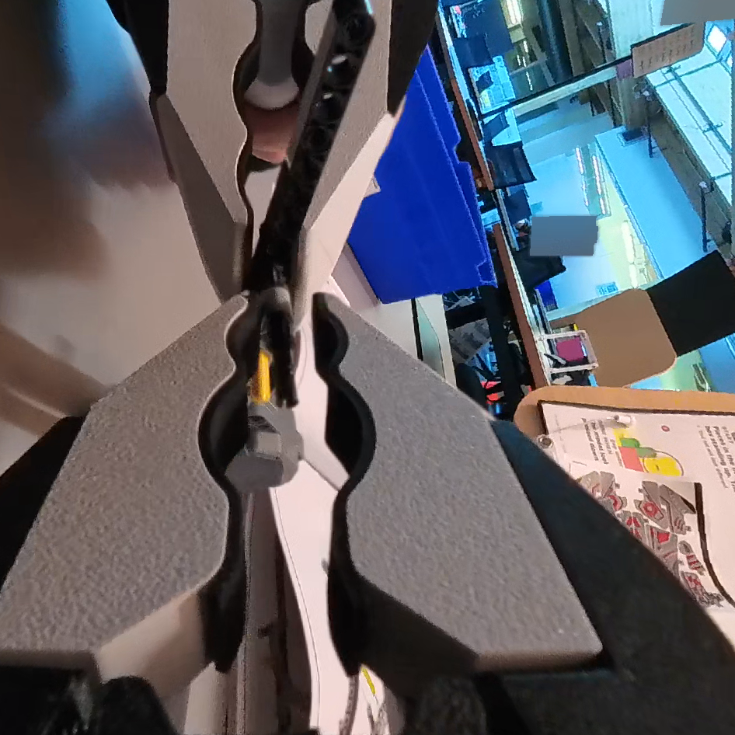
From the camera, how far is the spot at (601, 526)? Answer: 0.083 m
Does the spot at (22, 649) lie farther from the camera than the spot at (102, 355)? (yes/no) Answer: no
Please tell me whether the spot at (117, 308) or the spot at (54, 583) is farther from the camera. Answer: the spot at (117, 308)
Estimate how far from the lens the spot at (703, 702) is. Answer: 0.065 m
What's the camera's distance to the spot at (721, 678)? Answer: 0.067 m
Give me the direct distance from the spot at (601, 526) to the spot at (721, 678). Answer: 0.020 m
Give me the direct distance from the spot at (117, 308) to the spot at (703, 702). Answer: 0.207 m
